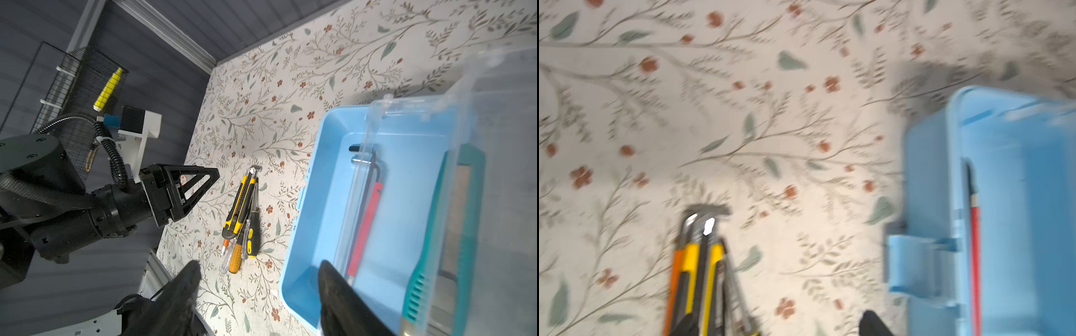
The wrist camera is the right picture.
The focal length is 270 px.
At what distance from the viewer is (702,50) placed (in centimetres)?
24.5

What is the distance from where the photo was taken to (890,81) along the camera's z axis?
29.4 cm

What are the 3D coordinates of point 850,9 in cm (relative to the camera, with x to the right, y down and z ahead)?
(4.4, -15.7, 29.6)

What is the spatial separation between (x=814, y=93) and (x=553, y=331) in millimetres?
283

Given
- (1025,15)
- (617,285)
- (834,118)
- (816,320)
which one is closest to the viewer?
(617,285)

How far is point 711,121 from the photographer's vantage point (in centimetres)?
23.7

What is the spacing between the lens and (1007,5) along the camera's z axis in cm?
35.6

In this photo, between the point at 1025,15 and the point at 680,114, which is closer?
the point at 680,114

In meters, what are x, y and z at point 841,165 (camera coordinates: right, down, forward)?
(0.031, -0.002, 0.264)

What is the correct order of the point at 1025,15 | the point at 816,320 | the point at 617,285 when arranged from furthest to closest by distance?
1. the point at 1025,15
2. the point at 816,320
3. the point at 617,285

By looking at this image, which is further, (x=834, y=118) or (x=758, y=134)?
(x=834, y=118)

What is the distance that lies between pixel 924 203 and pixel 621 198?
255 mm

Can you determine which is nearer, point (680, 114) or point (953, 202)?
point (953, 202)

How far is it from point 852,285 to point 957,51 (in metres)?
0.266

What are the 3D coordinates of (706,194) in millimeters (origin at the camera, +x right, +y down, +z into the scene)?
(-89, 22, 225)

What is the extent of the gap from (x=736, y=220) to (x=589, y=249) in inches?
4.61

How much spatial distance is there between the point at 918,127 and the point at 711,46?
8.15 inches

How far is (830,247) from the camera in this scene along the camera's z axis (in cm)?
24.8

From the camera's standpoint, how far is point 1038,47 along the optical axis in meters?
0.358

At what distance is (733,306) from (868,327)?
0.164 meters

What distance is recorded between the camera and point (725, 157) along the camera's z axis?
0.771ft

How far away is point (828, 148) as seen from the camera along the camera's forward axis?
0.264 meters

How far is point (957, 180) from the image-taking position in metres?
0.208
